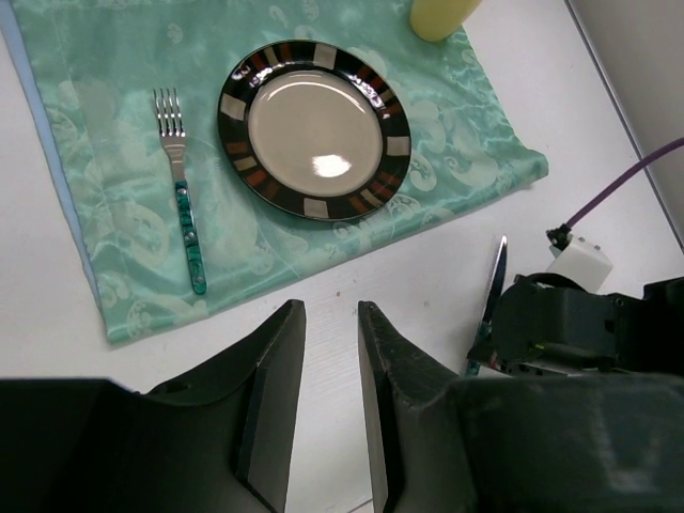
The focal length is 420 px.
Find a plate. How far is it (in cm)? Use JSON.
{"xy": [314, 133], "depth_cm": 48.2}
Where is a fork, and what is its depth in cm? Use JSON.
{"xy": [169, 120], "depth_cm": 43.4}
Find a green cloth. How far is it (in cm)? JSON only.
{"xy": [100, 53], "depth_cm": 42.8}
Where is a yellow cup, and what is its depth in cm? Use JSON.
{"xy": [435, 18], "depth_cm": 53.9}
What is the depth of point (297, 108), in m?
0.481
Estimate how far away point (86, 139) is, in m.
0.405
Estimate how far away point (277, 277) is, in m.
0.434
